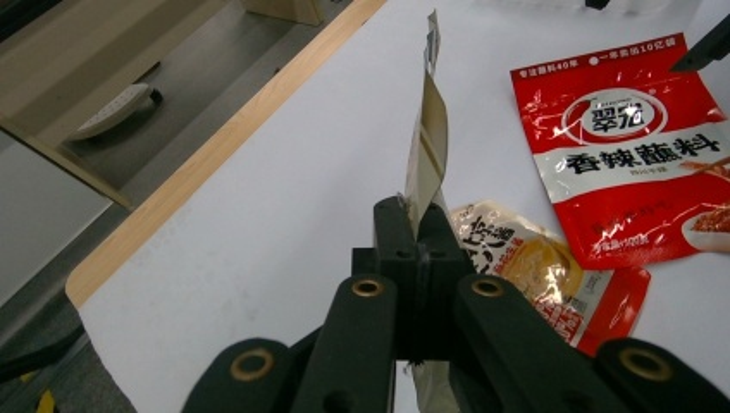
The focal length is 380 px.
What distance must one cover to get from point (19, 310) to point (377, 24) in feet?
4.87

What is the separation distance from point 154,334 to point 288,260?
0.15 m

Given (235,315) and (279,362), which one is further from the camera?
(235,315)

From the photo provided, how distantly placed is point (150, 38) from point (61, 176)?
0.54 m

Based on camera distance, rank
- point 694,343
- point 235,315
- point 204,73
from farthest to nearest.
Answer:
1. point 204,73
2. point 235,315
3. point 694,343

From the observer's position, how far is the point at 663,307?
25.7cm

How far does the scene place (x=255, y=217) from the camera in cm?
40.2

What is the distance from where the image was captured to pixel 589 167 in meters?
0.32

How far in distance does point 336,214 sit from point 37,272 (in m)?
1.39

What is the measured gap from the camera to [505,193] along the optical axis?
33.6 cm

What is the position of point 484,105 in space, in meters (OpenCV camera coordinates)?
(0.127, -0.108, 0.400)

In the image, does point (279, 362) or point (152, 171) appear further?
point (152, 171)

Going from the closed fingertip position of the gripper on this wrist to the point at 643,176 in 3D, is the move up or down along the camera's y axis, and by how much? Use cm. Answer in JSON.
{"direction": "up", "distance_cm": 3.2}

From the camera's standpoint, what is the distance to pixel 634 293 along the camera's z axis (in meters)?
0.25

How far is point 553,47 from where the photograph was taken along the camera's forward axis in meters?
0.42

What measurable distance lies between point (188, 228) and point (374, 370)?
41.9 centimetres

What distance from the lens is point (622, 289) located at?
25.5 cm

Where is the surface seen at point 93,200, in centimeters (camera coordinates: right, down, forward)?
(-94.8, -2.1, 129.4)

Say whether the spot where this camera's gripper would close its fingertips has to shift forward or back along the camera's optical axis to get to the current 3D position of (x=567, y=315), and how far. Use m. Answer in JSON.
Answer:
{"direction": "forward", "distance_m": 0.140}

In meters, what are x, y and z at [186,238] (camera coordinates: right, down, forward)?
(-0.198, 0.035, 0.412)

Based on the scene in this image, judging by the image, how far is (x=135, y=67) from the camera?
125.0cm

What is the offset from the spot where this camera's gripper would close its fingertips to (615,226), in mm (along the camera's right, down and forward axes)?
(177, 7, 164)

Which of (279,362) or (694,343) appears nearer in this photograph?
(279,362)

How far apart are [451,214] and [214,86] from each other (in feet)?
5.39

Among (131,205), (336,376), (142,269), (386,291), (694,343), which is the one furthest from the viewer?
(131,205)

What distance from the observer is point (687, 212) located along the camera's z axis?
0.27 m

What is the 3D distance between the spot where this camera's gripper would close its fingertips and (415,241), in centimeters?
2.2
